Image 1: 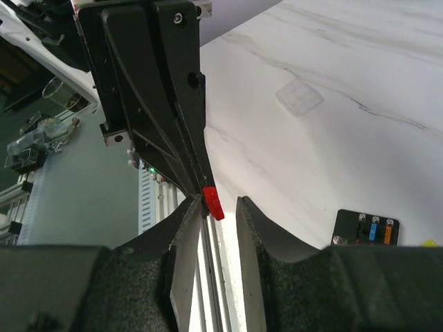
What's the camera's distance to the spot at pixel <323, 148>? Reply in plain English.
Seen from the camera, the spot at pixel <323, 148> lies at a depth of 41.6 cm.
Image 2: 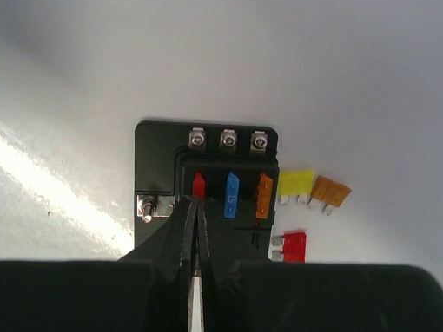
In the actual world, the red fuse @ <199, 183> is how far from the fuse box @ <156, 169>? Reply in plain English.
Taking depth into account, the red fuse @ <199, 183> and the fuse box @ <156, 169> are 2.7 cm apart.
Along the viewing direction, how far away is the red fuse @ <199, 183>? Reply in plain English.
The red fuse @ <199, 183> is at a depth of 15.1 cm.
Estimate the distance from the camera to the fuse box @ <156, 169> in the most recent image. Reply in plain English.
Measured from the camera, the fuse box @ <156, 169> in the most recent image is 16.4 cm away.
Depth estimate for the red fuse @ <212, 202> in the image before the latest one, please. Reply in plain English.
In camera coordinates, the red fuse @ <212, 202> in the image before the latest one has a depth of 15.2 cm.
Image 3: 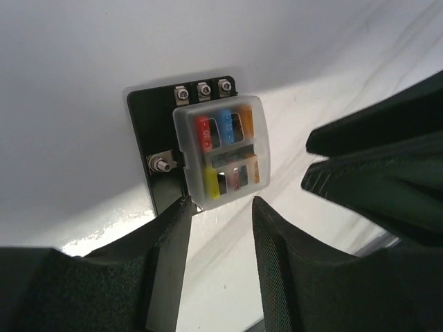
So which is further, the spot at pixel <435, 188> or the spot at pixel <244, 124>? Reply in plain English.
Of the spot at pixel <435, 188> and the spot at pixel <244, 124>, the one sitting further away is the spot at pixel <244, 124>.
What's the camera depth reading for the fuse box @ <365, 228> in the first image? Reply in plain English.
The distance from the camera to the fuse box @ <365, 228> in the first image is 32.5 cm.
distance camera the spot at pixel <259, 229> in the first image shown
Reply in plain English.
The spot at pixel <259, 229> in the first image shown lies at roughly 9.3 cm from the camera.
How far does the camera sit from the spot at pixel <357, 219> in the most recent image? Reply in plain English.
Relative to the camera, the spot at pixel <357, 219> in the most recent image sits at a depth of 29.8 cm.
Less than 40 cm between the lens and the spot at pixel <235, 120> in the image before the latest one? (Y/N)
Y
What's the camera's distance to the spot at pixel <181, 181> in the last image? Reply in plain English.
In camera coordinates, the spot at pixel <181, 181> in the last image has a depth of 17.1 cm.
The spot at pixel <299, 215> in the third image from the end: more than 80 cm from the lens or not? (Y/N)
N
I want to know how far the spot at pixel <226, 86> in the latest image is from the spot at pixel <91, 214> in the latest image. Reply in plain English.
The straight-line distance between the spot at pixel <226, 86> in the latest image and the spot at pixel <91, 214> in the latest image is 11.2 cm.
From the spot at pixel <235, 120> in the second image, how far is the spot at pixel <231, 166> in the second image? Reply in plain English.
The spot at pixel <235, 120> in the second image and the spot at pixel <231, 166> in the second image sit about 2.5 cm from each other.
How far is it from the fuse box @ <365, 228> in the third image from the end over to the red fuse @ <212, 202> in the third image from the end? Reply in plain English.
Going straight from the fuse box @ <365, 228> in the third image from the end to the red fuse @ <212, 202> in the third image from the end covers 25.3 cm.
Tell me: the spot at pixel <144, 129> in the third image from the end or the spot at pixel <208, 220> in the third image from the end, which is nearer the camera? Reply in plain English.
When the spot at pixel <144, 129> in the third image from the end and the spot at pixel <208, 220> in the third image from the end are compared by distance to the camera, the closer is the spot at pixel <144, 129> in the third image from the end.
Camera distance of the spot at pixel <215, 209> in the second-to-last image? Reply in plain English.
The camera sees the spot at pixel <215, 209> in the second-to-last image at a depth of 12.6 cm.
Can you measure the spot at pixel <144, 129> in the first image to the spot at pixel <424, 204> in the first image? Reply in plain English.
distance from the spot at pixel <144, 129> in the first image to the spot at pixel <424, 204> in the first image is roughly 33.3 cm
